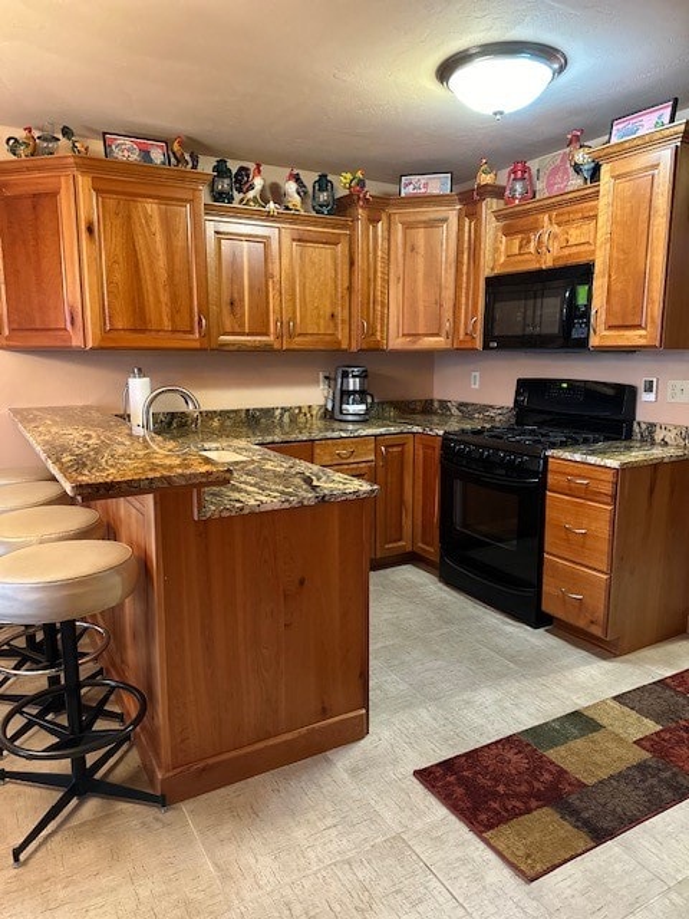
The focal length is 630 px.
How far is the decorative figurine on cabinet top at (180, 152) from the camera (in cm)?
321.5
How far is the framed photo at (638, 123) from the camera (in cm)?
279.2
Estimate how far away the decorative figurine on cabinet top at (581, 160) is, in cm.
307.8
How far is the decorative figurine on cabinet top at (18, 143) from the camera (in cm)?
299.4
